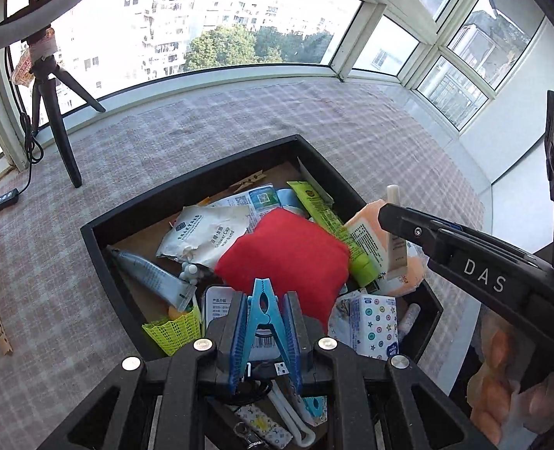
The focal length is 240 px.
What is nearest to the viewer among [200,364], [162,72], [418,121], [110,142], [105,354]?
[200,364]

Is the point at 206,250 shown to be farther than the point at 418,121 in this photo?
No

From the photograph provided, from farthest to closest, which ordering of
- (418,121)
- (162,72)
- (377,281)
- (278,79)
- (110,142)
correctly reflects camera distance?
1. (418,121)
2. (278,79)
3. (162,72)
4. (110,142)
5. (377,281)

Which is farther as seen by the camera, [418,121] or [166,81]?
[418,121]

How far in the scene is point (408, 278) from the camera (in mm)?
226

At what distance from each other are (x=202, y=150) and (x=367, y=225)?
0.828 feet

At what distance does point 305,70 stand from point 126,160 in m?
0.55

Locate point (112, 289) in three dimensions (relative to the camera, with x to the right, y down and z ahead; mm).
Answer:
(-141, 54, 164)

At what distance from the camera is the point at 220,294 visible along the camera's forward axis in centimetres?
18.5

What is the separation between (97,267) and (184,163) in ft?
0.63

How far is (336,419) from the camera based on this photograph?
4.4cm

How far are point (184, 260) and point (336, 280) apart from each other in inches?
5.34

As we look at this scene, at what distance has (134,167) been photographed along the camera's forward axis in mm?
281

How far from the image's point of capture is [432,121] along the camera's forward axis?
0.88 metres

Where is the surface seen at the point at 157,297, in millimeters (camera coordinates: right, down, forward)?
(-121, 73, 213)

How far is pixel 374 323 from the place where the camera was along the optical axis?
0.20 meters

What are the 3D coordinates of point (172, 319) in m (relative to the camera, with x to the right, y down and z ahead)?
(-0.096, 0.088, 0.194)

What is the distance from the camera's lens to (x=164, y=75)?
369mm

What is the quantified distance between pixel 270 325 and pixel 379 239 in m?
0.18

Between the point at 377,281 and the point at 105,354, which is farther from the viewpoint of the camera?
the point at 377,281

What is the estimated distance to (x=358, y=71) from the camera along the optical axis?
770 mm

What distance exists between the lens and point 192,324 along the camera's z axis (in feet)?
0.57

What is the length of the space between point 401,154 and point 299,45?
402 mm
